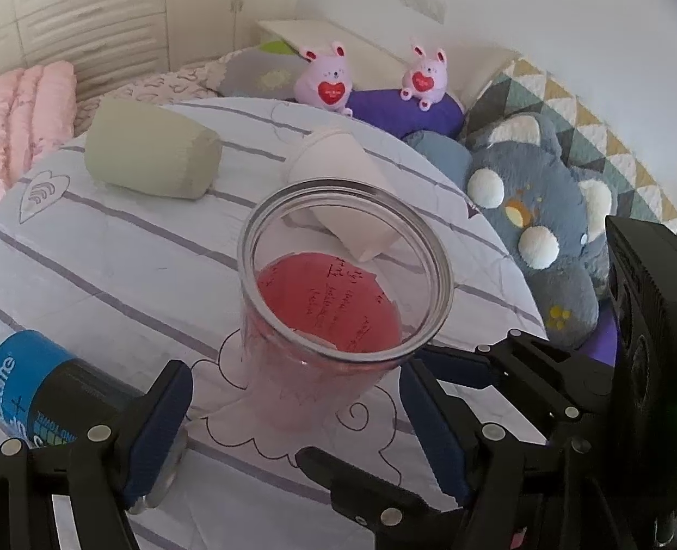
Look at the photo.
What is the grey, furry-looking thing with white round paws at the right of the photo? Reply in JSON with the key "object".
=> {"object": "plush toy"}
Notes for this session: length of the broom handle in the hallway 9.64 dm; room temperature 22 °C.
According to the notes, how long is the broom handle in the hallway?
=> The broom handle in the hallway is 9.64 dm long.
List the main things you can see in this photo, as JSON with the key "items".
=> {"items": ["clear glass jar", "grey-green cup", "pale pink cup", "blue and black can or bottle", "striped tablecloth", "two pink bunny figures", "grey plush toy", "patterned cushion or quilt", "pink padded fabric", "white drawers", "black gripper"]}
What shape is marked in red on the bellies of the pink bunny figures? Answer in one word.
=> Heart
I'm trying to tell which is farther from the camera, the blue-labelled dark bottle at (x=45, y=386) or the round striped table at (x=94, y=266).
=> The round striped table.
